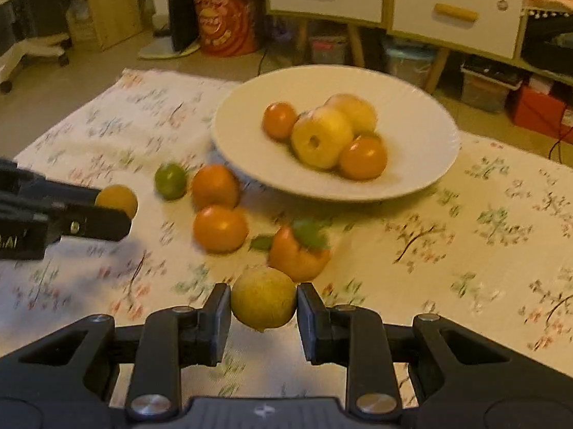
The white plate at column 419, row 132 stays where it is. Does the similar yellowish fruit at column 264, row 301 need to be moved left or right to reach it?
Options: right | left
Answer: right
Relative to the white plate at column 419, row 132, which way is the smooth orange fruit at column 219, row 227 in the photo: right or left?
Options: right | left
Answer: left
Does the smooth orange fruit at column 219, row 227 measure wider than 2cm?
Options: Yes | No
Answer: Yes
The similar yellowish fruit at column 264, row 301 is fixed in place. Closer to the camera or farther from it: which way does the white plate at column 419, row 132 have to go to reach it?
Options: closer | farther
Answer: closer
